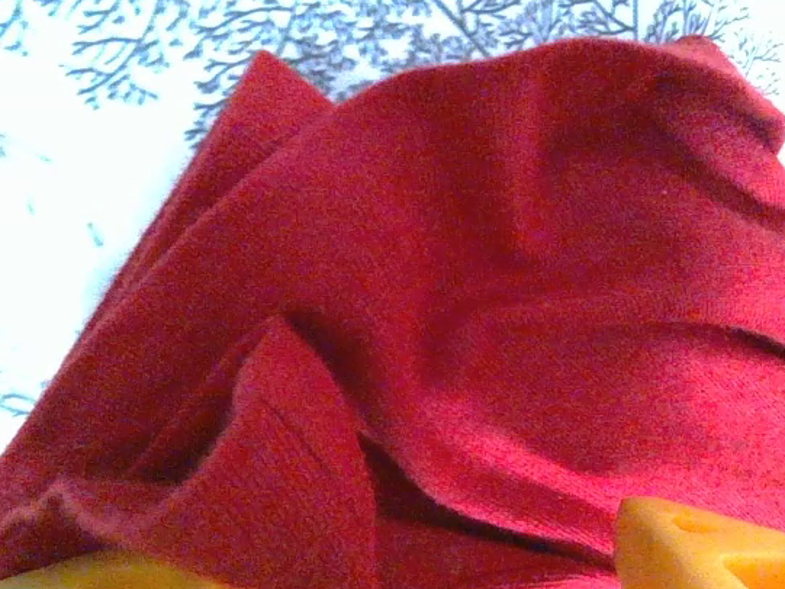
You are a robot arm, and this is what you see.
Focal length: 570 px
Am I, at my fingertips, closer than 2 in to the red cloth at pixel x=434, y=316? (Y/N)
Y
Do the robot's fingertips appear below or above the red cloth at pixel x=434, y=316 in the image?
below
